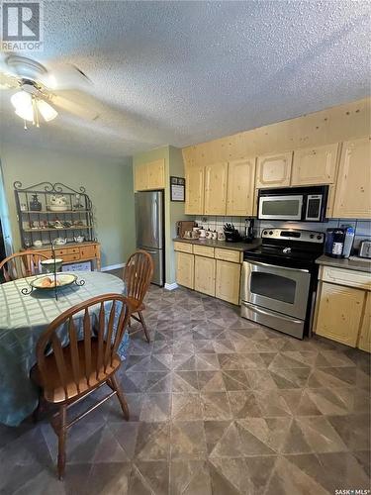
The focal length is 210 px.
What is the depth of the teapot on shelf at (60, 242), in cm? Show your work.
Opposite edges: (52, 241), (66, 242)
Real span ≈ 24.7 cm
Apparent span = √((66 - 52)² + (242 - 241)²) = 14 px
Depth = focal length · real span / apparent span = 210 · 24.7 / 14 = 370.5 cm
